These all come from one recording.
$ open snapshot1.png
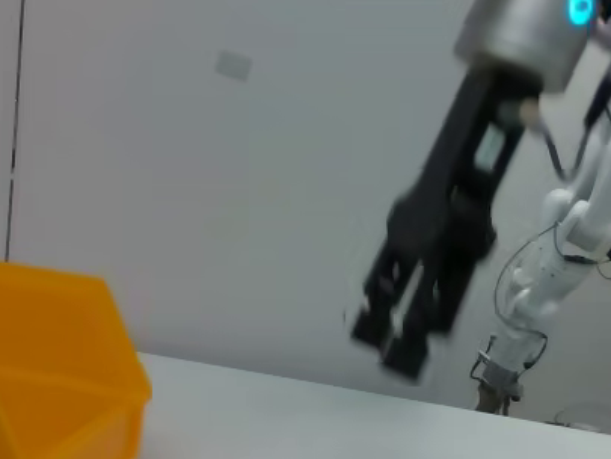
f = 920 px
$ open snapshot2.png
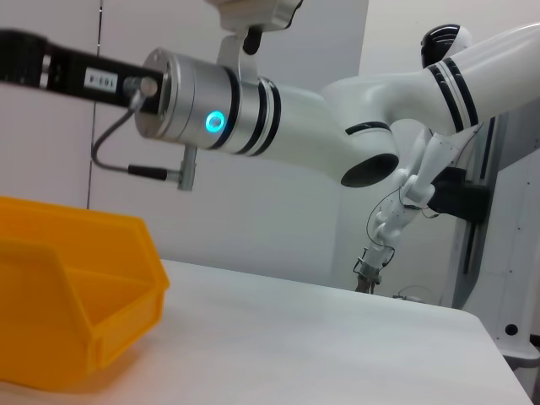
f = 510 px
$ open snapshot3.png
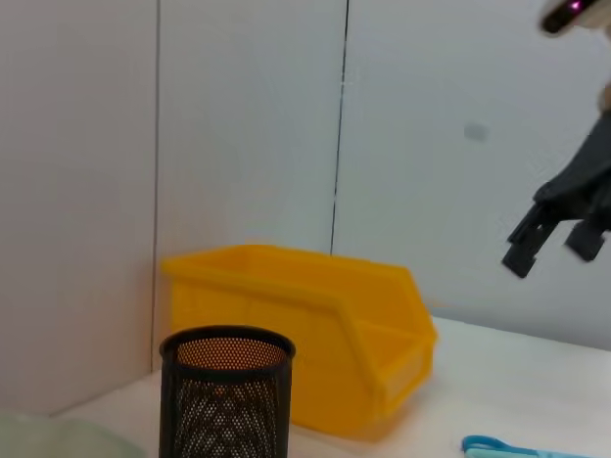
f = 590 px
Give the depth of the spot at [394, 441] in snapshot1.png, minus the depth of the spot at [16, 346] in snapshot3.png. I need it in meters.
0.226 m

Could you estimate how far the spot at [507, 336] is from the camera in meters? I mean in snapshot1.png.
1.944 m

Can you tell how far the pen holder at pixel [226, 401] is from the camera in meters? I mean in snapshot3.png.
0.332 m

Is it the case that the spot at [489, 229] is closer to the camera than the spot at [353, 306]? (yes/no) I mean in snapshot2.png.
no

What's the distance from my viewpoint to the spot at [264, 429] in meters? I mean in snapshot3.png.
0.345 m

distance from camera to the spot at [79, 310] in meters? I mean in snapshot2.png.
0.367 m

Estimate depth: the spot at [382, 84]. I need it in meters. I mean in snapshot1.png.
0.786 m

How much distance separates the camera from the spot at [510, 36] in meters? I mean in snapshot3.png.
0.789 m

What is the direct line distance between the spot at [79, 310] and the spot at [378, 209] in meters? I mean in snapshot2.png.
1.714 m

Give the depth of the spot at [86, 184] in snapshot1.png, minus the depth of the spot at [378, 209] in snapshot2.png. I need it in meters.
-1.159 m

